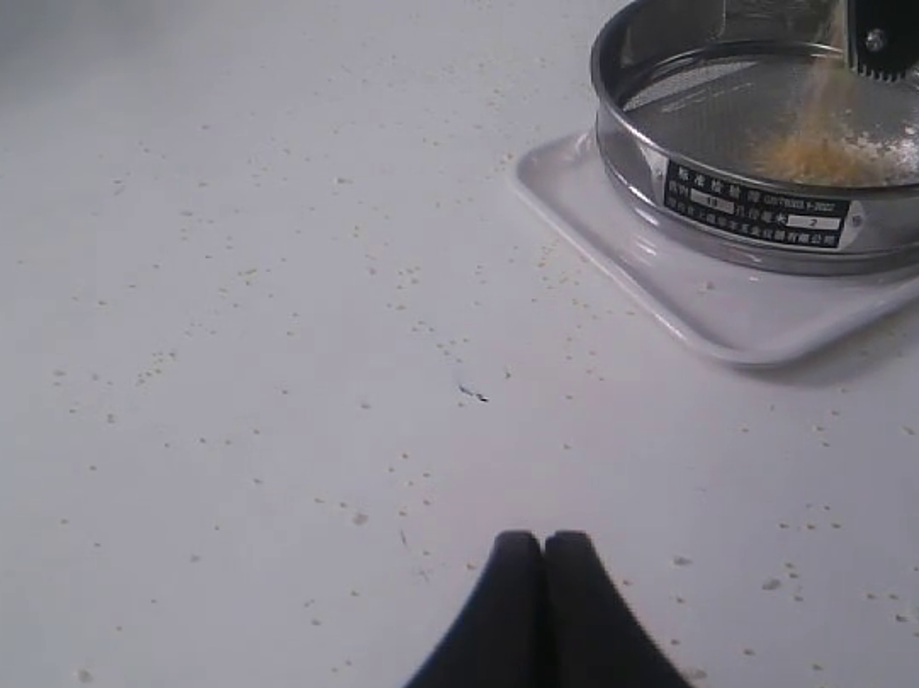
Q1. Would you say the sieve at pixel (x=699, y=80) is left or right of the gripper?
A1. right

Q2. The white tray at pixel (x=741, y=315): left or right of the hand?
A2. right

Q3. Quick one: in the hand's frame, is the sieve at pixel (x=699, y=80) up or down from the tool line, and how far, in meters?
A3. up: 0.059

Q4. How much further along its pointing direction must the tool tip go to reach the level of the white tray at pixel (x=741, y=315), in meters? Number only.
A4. 0.229

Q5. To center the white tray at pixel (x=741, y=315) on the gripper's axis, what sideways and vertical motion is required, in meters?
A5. right: 0.086, then down: 0.028

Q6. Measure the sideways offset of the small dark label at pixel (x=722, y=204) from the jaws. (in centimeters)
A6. right: 7.8

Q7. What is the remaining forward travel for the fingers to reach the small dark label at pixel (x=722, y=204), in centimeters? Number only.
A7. 24.4

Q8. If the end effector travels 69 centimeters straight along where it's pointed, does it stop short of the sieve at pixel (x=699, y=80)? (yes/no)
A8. no

